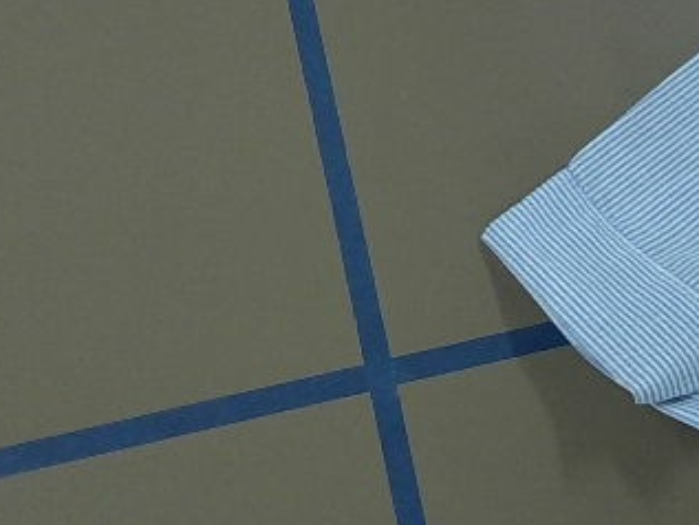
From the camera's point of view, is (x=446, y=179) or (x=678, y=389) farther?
(x=446, y=179)

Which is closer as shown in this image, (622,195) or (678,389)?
(678,389)

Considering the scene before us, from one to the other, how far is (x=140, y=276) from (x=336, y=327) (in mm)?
73

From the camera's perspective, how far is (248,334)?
381 mm

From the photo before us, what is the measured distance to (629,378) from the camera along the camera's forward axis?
0.353 m

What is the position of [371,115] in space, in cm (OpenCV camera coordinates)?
(0.8, -5.6, 39.1)

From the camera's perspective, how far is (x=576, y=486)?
373 millimetres

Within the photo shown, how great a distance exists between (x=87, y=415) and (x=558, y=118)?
205 mm

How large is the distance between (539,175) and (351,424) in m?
0.116

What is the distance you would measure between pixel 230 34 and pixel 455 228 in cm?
11.4

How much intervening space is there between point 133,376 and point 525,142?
168mm

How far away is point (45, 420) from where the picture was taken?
14.91 inches

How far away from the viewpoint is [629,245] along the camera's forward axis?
14.76 inches

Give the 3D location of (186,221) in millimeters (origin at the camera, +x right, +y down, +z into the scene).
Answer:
(-60, -15, 387)

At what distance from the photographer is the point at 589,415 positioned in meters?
0.376

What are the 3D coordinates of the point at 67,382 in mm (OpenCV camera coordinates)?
(-99, 42, 380)

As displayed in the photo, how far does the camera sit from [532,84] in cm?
39.2

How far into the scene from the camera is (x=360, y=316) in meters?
0.381

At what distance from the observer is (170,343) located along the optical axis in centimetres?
38.1
